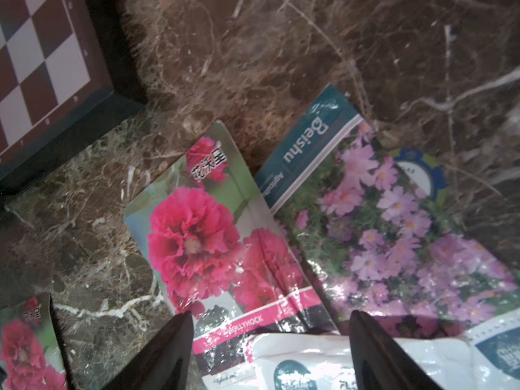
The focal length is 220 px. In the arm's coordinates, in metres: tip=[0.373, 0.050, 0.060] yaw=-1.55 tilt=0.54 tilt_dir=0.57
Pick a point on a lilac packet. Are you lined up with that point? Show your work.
Lilac packet: pixel (329, 361)
Going straight down, the gripper lands at: (287, 290)
Offset right in the image ~ 0.025 m
Offset up in the image ~ -0.037 m
Image right, in the arm's axes = (cos(yaw), sin(yaw)) = (cos(-1.55), sin(-1.55)) = (0.021, -1.000)
Image up, in the arm's axes = (-sin(yaw), cos(yaw)) = (1.000, 0.021)
Move = offset right * image right + offset up * image up = 0.025 * (0.021, -1.000) + (-0.037) * (1.000, 0.021) = (-0.036, -0.026) m
Target = tip + move = (0.373, 0.050) + (-0.036, -0.026) = (0.337, 0.024) m
Length of the move = sqrt((-0.036)**2 + (-0.026)**2) = 0.044 m
Lined up (within 0.02 m)? 0.044 >= 0.02, so no
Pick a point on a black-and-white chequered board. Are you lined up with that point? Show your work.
Black-and-white chequered board: pixel (19, 67)
Going straight down, the gripper lands at: (287, 290)
Offset right in the image ~ -0.193 m
Offset up in the image ~ 0.140 m
Image right, in the arm's axes = (cos(yaw), sin(yaw)) = (cos(-1.55), sin(-1.55)) = (0.021, -1.000)
Image up, in the arm's axes = (-sin(yaw), cos(yaw)) = (1.000, 0.021)
Move = offset right * image right + offset up * image up = -0.193 * (0.021, -1.000) + 0.140 * (1.000, 0.021) = (0.136, 0.196) m
Target = tip + move = (0.373, 0.050) + (0.136, 0.196) = (0.509, 0.246) m
Length of the move = sqrt(0.136**2 + 0.196**2) = 0.239 m
Lined up (within 0.02 m)? 0.239 >= 0.02, so no
